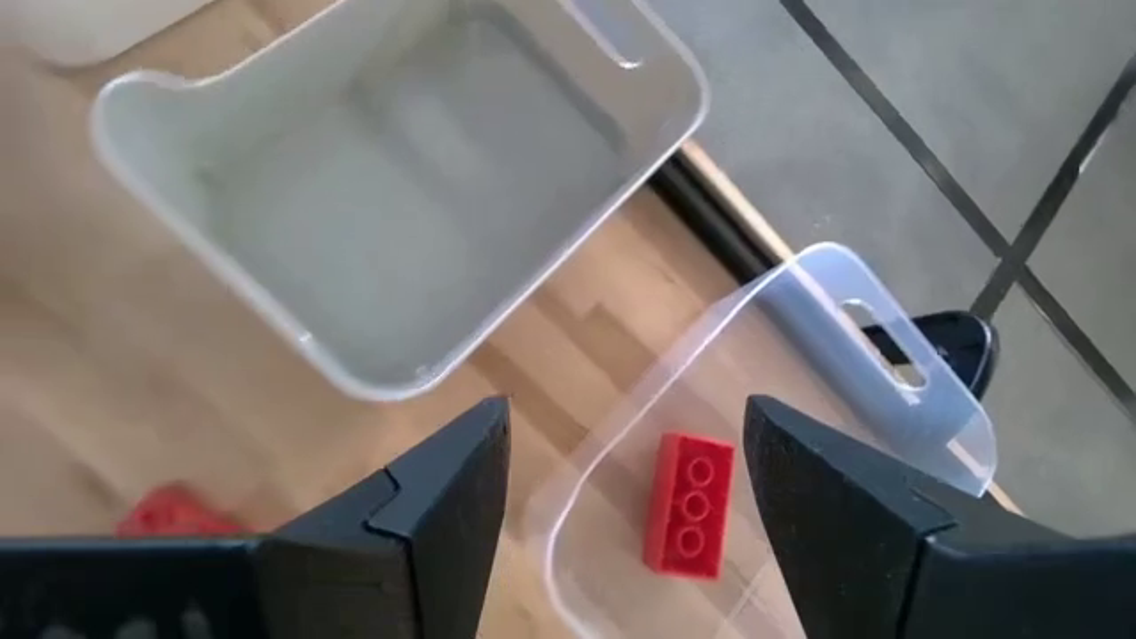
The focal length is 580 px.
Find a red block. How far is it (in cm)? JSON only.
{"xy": [684, 544], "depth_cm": 27.2}
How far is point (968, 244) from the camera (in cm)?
166.0
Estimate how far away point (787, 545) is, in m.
0.089
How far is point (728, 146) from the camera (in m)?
1.426
